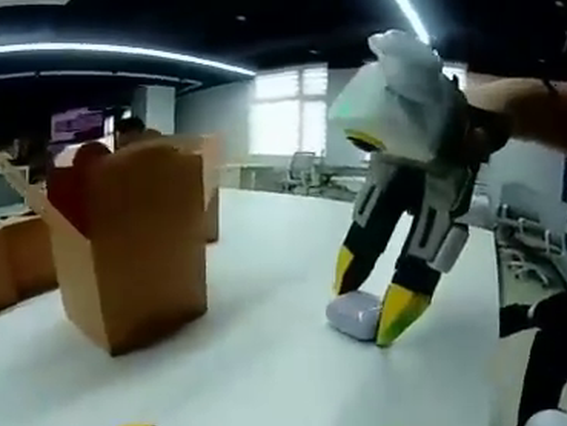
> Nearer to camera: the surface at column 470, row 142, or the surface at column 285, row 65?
the surface at column 470, row 142
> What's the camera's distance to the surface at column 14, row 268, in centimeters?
26 centimeters
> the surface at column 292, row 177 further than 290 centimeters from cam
yes
